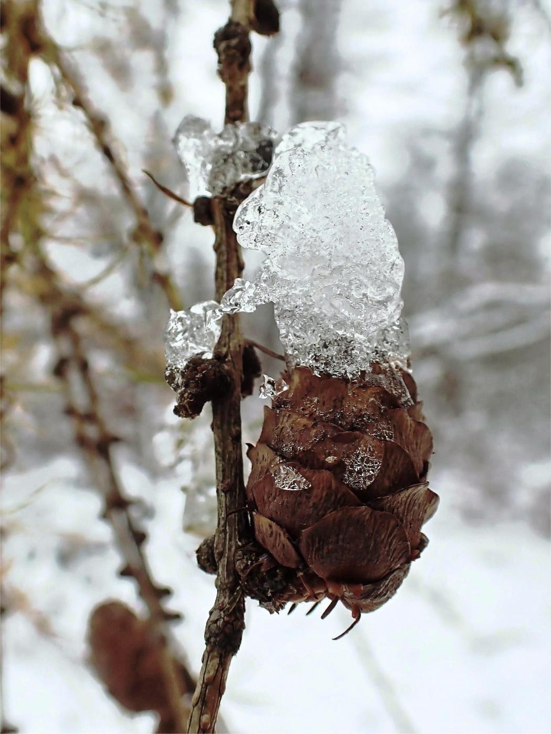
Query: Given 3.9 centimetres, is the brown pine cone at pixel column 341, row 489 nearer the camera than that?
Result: No
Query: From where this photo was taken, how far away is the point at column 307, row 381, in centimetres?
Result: About 10.0 centimetres
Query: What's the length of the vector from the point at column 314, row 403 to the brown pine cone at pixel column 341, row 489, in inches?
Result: About 0.4 inches
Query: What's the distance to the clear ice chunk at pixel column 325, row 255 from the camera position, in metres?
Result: About 0.100 metres
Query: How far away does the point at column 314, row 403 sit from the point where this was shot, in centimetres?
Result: About 9.9 centimetres
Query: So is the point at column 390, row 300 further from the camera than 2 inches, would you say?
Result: Yes
